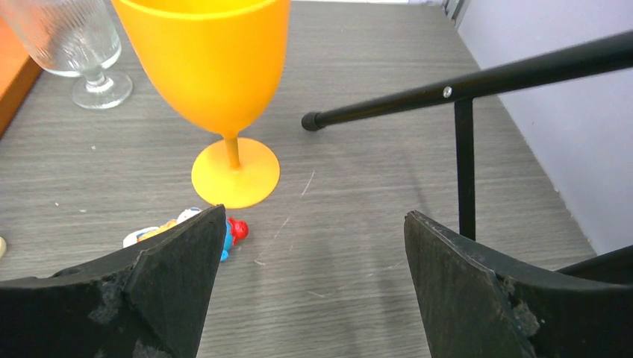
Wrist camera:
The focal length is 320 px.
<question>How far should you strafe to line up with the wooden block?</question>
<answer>27.7 centimeters left</answer>
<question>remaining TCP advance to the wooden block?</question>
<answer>approximately 18.6 centimeters</answer>
